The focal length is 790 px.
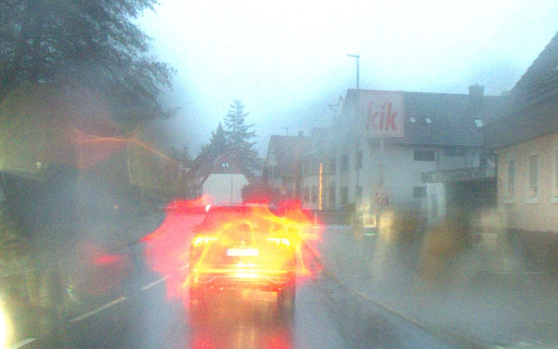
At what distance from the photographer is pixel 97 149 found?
1403 inches

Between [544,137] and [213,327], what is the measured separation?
533 inches

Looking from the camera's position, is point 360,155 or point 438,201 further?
point 360,155

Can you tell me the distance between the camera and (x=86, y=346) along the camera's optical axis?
8938 millimetres

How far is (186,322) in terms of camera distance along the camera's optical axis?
12.1m

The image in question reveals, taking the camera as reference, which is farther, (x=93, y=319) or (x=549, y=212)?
(x=549, y=212)

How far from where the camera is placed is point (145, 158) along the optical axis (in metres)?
36.0

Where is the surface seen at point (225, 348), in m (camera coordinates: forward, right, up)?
(12.26, -0.84, -2.58)

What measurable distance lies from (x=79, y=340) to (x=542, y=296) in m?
7.52

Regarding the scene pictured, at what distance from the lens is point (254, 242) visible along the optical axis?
12482mm

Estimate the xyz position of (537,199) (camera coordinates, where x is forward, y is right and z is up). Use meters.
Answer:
(22.90, 7.53, -0.68)

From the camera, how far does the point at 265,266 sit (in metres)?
12.4

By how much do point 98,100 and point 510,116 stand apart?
517 inches

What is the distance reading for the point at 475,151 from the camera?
6570 cm

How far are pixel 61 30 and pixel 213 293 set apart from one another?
48.1 feet

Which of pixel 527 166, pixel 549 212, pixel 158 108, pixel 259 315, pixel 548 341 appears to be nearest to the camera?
pixel 548 341

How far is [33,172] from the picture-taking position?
37.8m

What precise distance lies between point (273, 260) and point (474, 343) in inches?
170

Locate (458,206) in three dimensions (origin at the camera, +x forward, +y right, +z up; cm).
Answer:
(5267, 1201, -204)

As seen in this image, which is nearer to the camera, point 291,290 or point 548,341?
point 548,341

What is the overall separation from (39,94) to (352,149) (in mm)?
49560

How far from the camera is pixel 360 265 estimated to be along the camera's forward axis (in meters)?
20.9

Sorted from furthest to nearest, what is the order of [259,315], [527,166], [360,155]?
[360,155], [527,166], [259,315]
